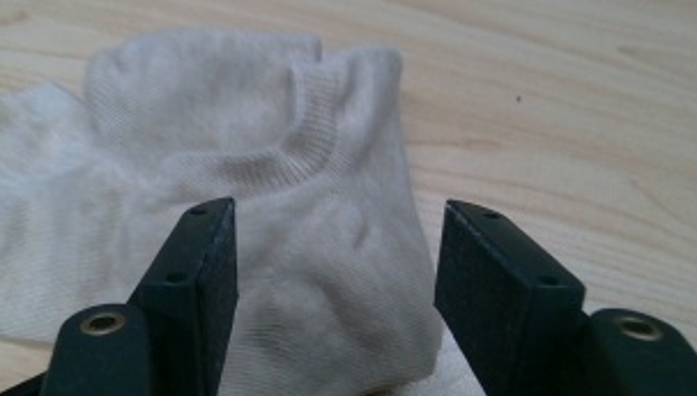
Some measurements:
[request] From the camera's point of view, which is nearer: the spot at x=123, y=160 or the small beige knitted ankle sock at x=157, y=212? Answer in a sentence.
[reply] Of the spot at x=123, y=160 and the small beige knitted ankle sock at x=157, y=212, the camera is closer to the small beige knitted ankle sock at x=157, y=212.
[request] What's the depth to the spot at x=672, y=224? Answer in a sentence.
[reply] Looking through the camera, the spot at x=672, y=224 is about 0.17 m away.
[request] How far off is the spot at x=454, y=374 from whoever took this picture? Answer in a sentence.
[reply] The range from the camera to the spot at x=454, y=374 is 0.13 m.
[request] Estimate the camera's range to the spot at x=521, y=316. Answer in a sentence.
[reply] Relative to the camera, the spot at x=521, y=316 sits at a depth of 0.07 m.
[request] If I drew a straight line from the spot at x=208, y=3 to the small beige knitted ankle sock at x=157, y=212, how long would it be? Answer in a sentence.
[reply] Measured in 3D, the distance from the spot at x=208, y=3 to the small beige knitted ankle sock at x=157, y=212 is 0.11 m.
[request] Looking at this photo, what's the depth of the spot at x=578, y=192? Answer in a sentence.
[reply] Measured from the camera, the spot at x=578, y=192 is 0.17 m away.
